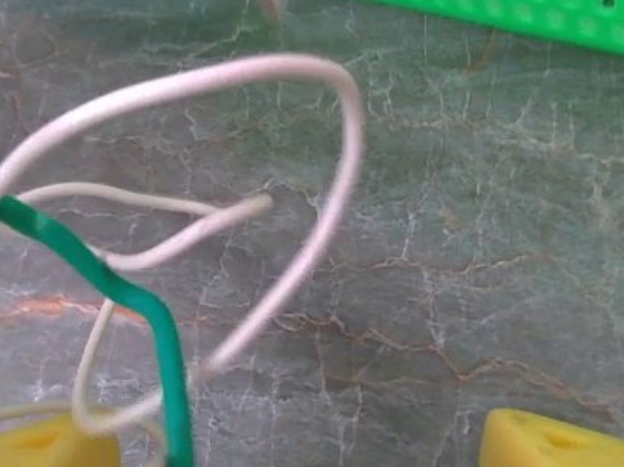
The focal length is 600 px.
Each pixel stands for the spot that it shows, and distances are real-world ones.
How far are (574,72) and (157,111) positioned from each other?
4.88 inches

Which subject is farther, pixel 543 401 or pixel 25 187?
pixel 25 187

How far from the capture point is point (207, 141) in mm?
181

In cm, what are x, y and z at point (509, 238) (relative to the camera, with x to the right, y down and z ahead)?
(4.7, 0.1, 14.2)

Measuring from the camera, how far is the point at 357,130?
0.161 m

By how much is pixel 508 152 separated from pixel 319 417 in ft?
0.260

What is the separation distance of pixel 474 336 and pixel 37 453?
9.4 cm

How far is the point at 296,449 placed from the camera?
14.0 centimetres

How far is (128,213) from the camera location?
0.181 m

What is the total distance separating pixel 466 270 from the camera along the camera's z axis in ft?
0.468

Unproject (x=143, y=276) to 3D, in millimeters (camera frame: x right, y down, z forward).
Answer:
(-48, 12, 171)

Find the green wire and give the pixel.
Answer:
(118,290)

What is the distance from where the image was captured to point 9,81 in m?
0.222

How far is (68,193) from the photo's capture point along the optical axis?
18.8 centimetres

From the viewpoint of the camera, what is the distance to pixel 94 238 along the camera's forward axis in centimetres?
18.2

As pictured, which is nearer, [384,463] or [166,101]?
[384,463]

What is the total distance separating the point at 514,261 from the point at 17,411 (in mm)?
138
